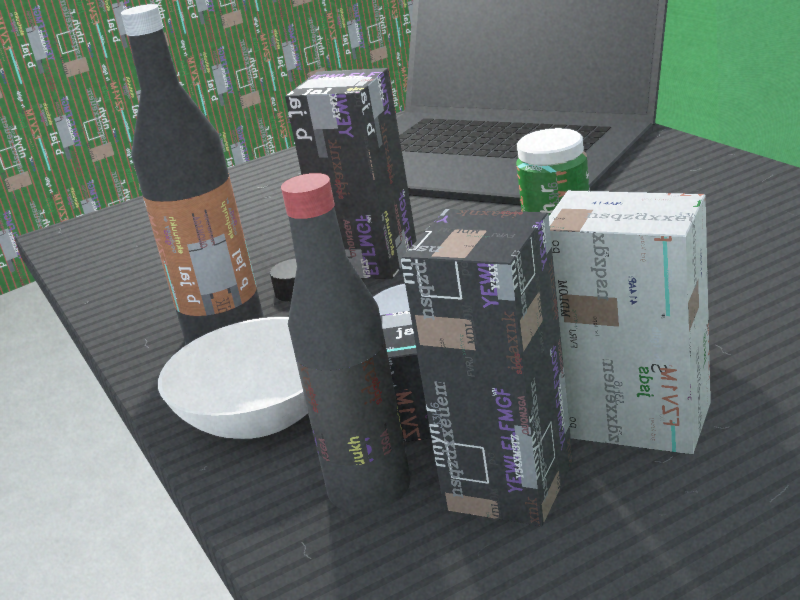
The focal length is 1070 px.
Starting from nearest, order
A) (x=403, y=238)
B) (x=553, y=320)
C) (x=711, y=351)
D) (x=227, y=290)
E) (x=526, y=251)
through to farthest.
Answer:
(x=526, y=251) < (x=553, y=320) < (x=711, y=351) < (x=227, y=290) < (x=403, y=238)

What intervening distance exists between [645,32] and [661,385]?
68.2cm

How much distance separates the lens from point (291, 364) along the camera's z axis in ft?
2.923

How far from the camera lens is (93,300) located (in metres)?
1.102

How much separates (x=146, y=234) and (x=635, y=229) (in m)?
0.722

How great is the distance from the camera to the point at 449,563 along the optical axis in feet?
2.203

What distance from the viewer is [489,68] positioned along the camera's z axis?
1.383m

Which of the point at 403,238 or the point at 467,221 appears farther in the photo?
the point at 403,238

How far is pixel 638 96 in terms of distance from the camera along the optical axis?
1.279 m

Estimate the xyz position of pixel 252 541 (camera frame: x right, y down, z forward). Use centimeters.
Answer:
(-10.0, 16.3, 72.1)

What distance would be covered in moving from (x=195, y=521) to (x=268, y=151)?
10.670 ft

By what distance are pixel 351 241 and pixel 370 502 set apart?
36.3 centimetres

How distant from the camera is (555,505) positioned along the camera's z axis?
705mm

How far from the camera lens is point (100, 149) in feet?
11.552

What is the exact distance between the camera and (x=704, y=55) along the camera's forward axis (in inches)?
99.70

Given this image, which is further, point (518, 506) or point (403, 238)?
point (403, 238)

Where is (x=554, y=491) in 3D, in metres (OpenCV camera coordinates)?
(0.102, 0.127, 0.707)
